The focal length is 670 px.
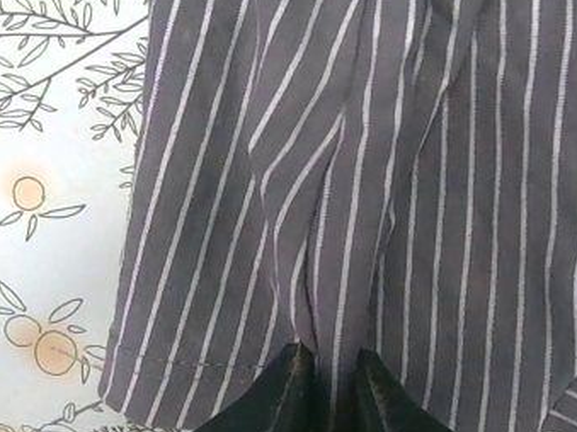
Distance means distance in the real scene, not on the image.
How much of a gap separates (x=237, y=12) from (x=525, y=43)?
56 mm

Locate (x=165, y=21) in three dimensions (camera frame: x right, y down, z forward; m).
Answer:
(-0.025, -0.041, 0.147)

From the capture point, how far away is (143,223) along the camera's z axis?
0.500 ft

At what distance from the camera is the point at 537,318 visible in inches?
5.40

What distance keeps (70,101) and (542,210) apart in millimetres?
109

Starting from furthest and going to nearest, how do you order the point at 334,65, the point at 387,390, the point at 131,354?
the point at 131,354 > the point at 334,65 > the point at 387,390

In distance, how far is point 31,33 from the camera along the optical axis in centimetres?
16.0

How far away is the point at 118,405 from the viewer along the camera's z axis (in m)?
0.168

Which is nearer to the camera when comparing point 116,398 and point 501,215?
point 501,215

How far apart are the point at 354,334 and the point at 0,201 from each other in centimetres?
9.4

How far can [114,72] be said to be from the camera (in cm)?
16.0

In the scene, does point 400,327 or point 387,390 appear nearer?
point 387,390

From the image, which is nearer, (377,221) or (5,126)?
(377,221)

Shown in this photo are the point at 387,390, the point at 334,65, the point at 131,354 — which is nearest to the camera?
the point at 387,390

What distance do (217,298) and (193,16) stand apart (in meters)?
0.058

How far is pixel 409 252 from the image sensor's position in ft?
0.463

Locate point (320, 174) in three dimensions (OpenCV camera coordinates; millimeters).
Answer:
(7, -8, 135)

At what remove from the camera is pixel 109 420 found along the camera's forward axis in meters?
0.178

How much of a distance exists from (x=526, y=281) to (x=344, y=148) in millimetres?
47

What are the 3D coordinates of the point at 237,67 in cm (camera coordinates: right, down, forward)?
(-1.0, -2.9, 13.8)

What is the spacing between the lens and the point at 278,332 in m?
0.145

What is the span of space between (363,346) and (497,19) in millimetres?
70

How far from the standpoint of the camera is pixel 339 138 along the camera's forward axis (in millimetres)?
133
